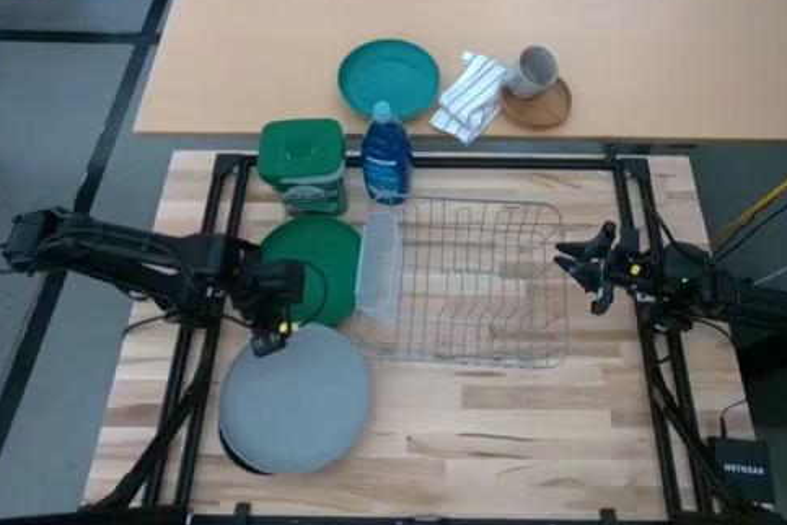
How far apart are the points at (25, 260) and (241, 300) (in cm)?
29.2
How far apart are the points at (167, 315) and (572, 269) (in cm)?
73.6
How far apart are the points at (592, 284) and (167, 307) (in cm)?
73.1
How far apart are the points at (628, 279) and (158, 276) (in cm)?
79.2
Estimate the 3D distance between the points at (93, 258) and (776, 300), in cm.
109.2
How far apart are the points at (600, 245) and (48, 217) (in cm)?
85.3
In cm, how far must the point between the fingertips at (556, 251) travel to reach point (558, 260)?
2.1
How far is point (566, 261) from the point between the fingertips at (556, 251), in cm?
3.0
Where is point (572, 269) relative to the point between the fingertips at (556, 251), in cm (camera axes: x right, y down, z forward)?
2.3, 3.0, -2.1
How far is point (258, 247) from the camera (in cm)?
81.3
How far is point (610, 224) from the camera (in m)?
0.922
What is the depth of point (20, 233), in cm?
71.2
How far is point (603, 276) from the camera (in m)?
0.874
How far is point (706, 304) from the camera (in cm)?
84.0
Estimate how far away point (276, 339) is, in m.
0.859
